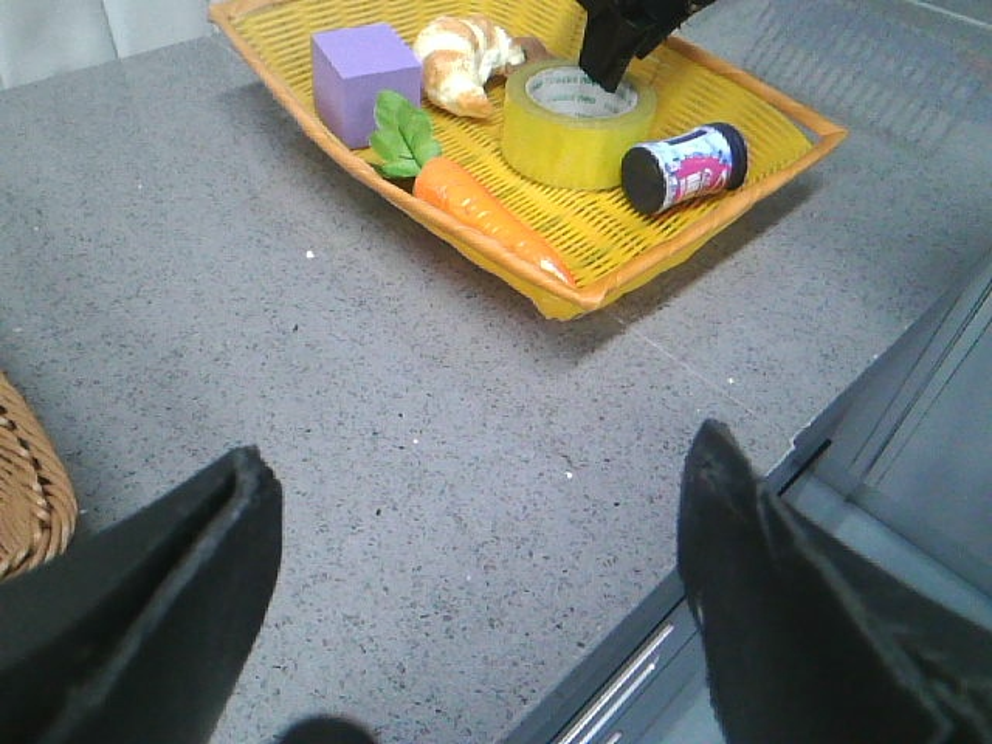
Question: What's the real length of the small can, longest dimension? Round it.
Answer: 9 cm

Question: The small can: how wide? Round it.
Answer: 4 cm

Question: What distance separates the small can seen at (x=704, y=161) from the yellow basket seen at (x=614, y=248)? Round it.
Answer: 9 cm

